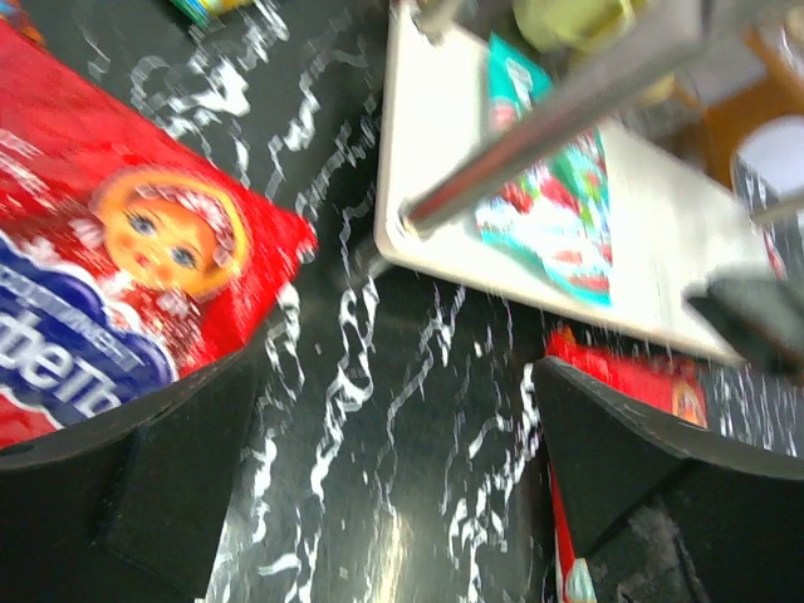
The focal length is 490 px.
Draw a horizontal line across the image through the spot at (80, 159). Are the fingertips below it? Yes
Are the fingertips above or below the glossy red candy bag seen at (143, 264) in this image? Below
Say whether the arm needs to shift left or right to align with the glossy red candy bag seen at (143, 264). Left
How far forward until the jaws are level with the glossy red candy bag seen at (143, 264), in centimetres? 7.2 cm
